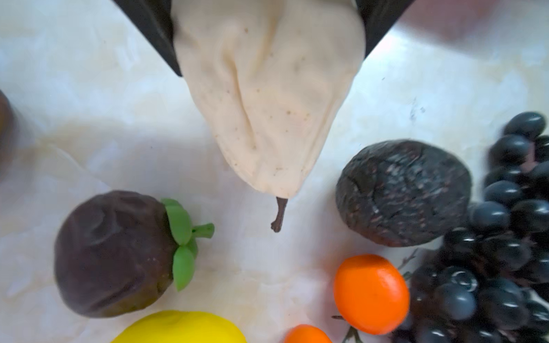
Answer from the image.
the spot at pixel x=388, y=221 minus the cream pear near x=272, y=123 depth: 3.6 centimetres
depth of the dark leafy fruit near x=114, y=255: 9.5 centimetres
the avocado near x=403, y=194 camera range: 11.1 centimetres
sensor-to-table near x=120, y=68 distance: 15.2 centimetres
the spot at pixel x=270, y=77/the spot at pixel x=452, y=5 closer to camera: the spot at pixel x=270, y=77
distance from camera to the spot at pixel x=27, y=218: 14.0 centimetres
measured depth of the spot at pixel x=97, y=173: 14.6 centimetres
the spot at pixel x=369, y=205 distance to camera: 11.4 centimetres
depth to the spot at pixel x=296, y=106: 7.3 centimetres
